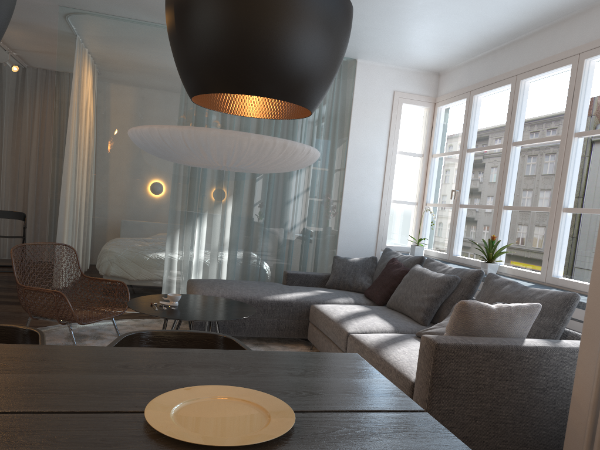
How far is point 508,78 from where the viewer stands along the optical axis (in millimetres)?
4556

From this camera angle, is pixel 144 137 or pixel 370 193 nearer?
pixel 144 137

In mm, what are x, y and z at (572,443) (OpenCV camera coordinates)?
(1200, 961, 2223)

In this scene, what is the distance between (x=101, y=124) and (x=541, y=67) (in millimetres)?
3852

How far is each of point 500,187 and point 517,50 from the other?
115 centimetres

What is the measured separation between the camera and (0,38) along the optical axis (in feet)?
3.61

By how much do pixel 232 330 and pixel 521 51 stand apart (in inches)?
131

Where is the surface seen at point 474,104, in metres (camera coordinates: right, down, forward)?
(7.11, -4.90, 21.57)

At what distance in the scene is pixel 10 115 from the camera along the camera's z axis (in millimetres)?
7460

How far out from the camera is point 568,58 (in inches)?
153

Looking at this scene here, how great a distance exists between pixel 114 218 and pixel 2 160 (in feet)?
11.4

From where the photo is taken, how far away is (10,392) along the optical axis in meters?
1.24

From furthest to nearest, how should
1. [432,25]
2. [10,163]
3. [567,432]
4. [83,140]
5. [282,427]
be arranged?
[10,163] > [83,140] > [432,25] > [567,432] > [282,427]

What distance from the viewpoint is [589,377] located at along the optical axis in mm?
2181

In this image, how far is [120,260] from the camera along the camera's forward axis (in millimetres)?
5072

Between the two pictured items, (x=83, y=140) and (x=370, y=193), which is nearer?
(x=83, y=140)

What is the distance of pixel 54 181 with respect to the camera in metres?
4.89

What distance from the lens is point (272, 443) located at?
1.11 meters

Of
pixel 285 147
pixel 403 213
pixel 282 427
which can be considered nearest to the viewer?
pixel 282 427

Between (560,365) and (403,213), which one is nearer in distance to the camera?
(560,365)

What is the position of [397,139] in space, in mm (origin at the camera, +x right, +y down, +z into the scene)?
(1050, -921, 5694)

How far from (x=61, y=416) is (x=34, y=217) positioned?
7252 millimetres

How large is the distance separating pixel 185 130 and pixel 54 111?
7.08 ft
